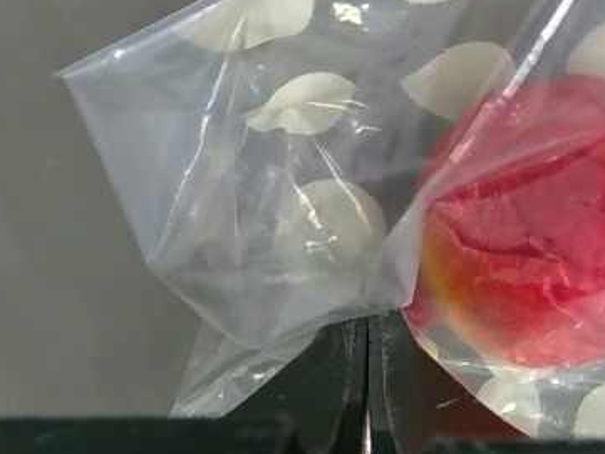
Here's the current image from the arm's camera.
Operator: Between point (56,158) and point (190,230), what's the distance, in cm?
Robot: 3.4 centimeters.
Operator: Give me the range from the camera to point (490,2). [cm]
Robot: 17.4 centimeters.
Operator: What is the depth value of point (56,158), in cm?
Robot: 15.6 centimeters.
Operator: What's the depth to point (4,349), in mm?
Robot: 156 millimeters.
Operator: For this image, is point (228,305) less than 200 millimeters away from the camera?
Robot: Yes.
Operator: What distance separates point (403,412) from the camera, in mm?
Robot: 82 millimeters.
